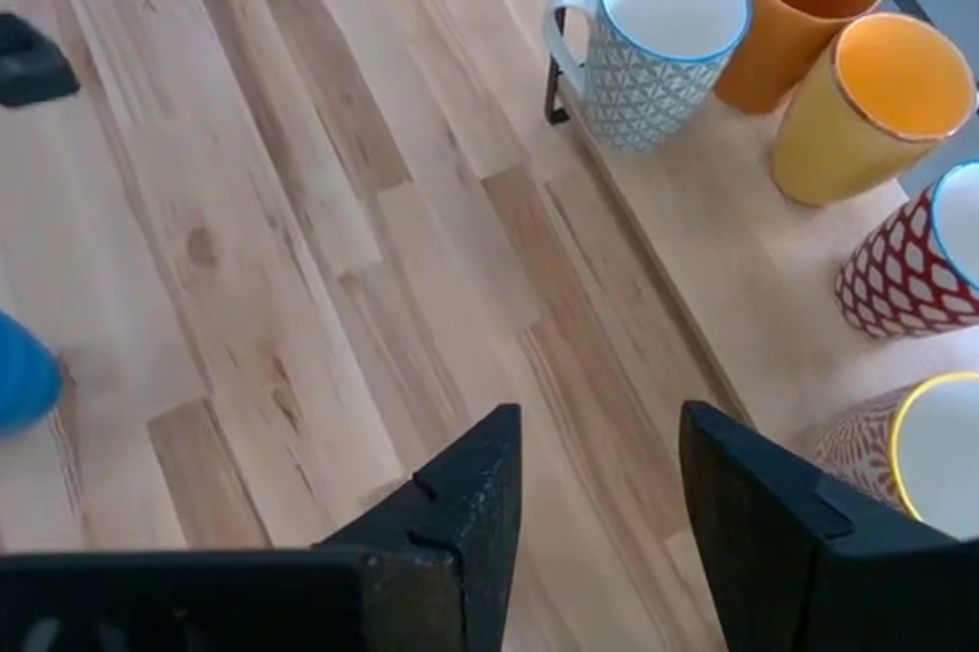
which is closer to the gripper's fingertips, the blue-rimmed mug seen at (660, 46) or the blue mug seen at (8, 368)? give the object's name. The blue-rimmed mug.
Which direction, right or left, gets the yellow-rimmed white mug seen at (943, 446) over to the blue mug seen at (8, 368)? Left.
The blue-rimmed mug seen at (660, 46) doesn't move. Which direction in the frame, up or down, does the yellow-rimmed white mug seen at (943, 446) have to travel to reach it? Up.
